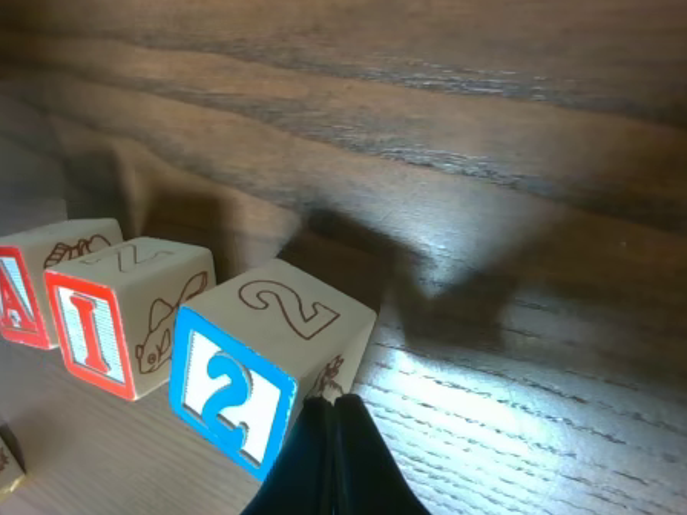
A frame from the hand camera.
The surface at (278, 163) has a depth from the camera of 10.9 centimeters.
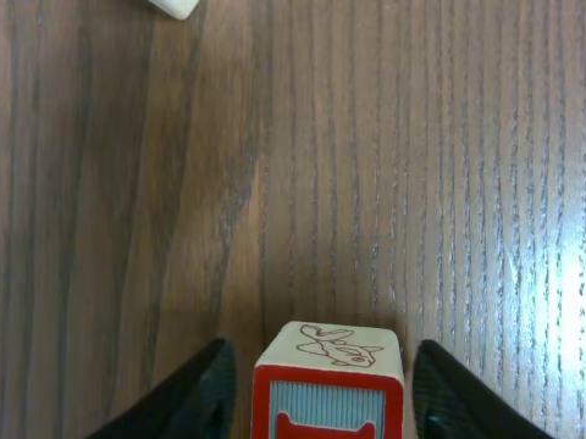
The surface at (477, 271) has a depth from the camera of 9.6 centimeters.
